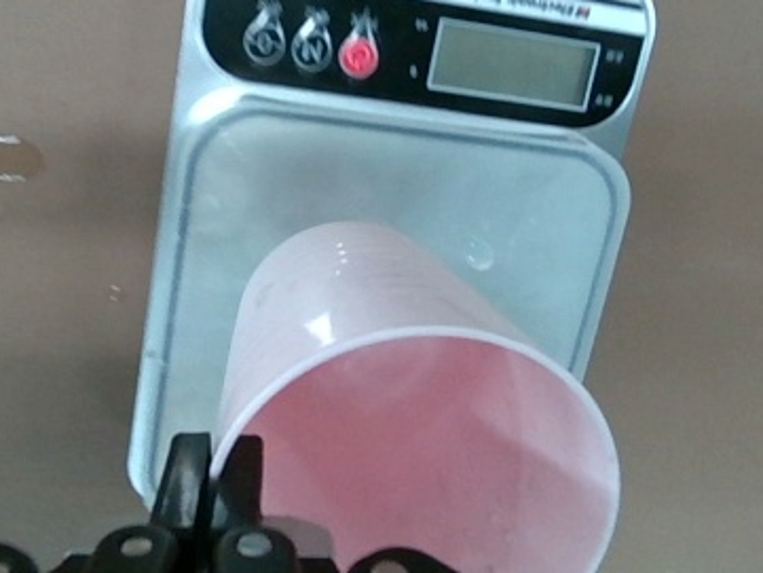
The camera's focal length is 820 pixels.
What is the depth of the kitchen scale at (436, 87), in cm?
25.5
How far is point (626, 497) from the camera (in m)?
0.34
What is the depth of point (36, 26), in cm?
25.4
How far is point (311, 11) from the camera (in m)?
0.24
